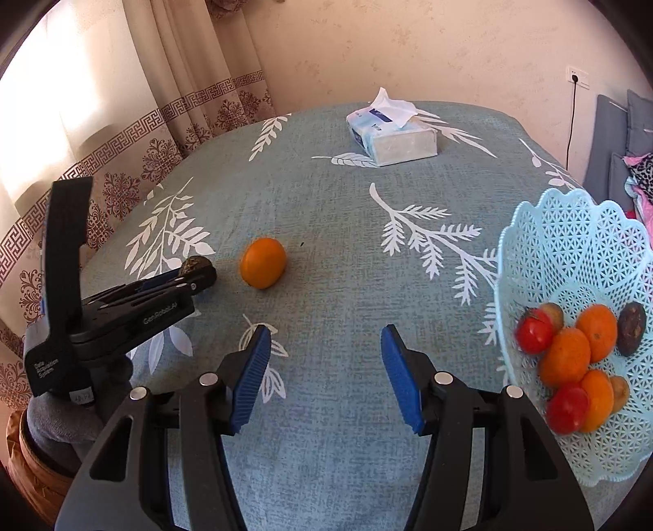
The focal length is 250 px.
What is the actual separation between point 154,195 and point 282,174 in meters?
0.311

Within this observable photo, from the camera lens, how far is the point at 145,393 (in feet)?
0.200

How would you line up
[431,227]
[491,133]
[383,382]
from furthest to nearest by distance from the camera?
[491,133] > [431,227] > [383,382]

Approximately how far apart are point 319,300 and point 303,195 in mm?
145

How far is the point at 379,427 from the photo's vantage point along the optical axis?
12.0cm

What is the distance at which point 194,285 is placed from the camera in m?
0.186

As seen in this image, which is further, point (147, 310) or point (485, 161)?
point (485, 161)

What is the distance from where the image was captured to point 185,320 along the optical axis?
0.207 meters

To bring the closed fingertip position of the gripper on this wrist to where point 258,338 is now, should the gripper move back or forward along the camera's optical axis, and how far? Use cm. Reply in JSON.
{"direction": "back", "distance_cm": 2.5}

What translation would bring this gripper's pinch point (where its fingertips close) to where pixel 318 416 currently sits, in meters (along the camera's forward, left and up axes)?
(0.005, 0.004, -0.054)

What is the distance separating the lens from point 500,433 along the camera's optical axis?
0.160 feet

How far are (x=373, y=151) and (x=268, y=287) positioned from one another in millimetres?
204

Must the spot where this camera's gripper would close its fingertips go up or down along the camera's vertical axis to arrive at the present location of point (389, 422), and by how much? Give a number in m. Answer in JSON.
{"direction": "down", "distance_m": 0.052}

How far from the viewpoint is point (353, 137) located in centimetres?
38.1

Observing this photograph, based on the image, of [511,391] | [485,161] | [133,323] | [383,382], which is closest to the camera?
[511,391]

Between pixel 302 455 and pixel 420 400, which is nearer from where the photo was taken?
pixel 420 400

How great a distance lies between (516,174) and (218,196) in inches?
16.47

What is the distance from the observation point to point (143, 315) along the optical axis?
0.358ft

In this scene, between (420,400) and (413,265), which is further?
(413,265)

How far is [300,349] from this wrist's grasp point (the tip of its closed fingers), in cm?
4.6

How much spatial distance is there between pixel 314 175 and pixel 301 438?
0.939 ft

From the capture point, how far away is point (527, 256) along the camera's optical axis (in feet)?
0.450

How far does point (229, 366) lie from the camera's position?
8.4 centimetres

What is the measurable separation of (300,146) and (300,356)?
34.7 cm

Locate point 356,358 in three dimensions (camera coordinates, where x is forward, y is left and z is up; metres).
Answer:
(0.155, -0.021, -0.058)

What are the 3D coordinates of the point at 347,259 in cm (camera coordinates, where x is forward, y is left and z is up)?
(21.0, -2.0, 0.7)

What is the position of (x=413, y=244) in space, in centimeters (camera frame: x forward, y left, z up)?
(20.4, -7.7, 2.0)
